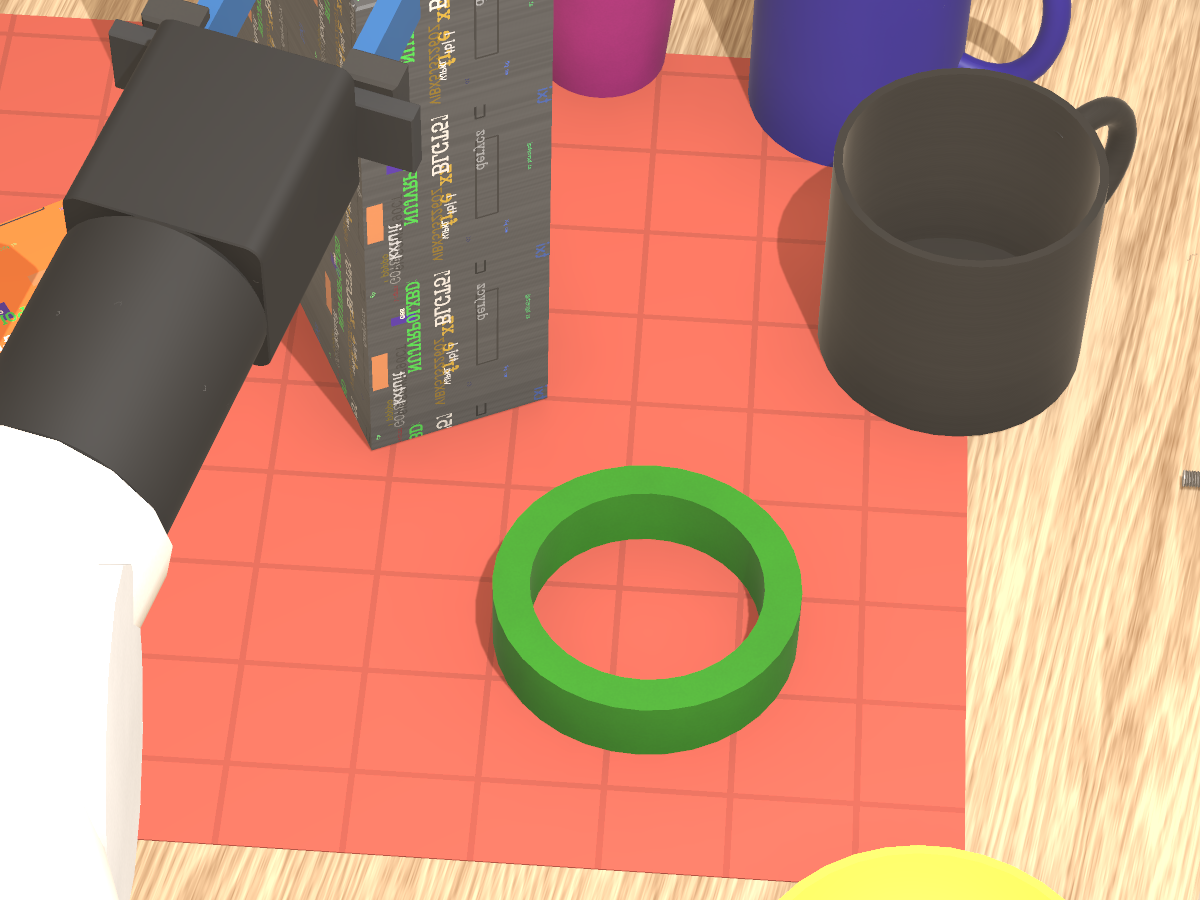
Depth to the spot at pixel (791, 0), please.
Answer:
1.4 m.
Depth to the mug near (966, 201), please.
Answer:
1.4 m.
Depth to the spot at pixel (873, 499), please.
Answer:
1.3 m.
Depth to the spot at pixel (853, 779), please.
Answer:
1.3 m.
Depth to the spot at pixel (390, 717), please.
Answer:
1.3 m.
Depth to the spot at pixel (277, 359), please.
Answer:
1.4 m.
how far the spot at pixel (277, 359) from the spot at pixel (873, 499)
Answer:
0.2 m.
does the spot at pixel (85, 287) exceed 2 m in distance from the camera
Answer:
No.
